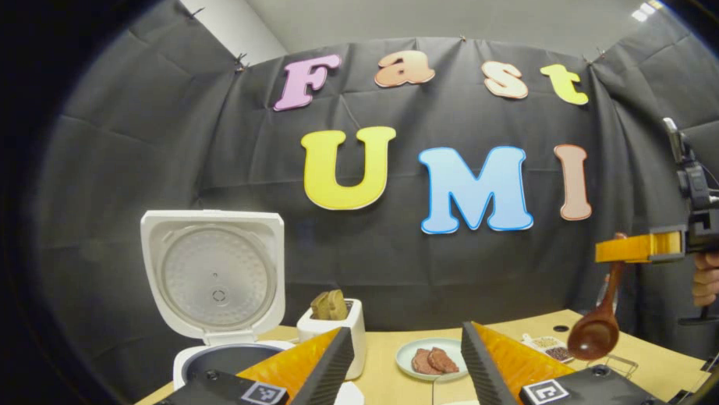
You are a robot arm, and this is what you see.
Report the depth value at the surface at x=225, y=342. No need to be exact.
Estimated at 34 cm.

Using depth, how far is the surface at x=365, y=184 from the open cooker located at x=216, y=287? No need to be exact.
It comes to 61 cm.

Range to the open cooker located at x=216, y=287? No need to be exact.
Around 36 cm.

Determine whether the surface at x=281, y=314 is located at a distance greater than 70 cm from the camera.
No.

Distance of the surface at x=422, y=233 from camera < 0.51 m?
No.

